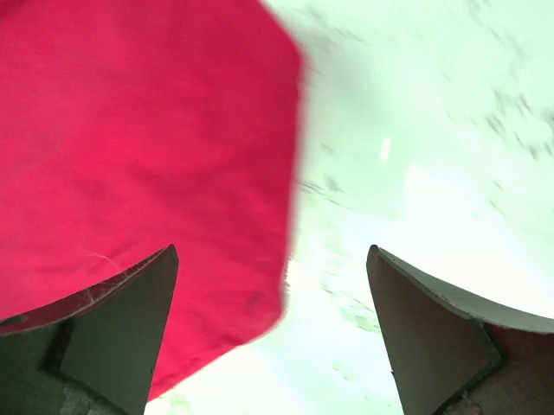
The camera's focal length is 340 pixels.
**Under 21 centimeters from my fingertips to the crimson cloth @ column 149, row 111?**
Yes

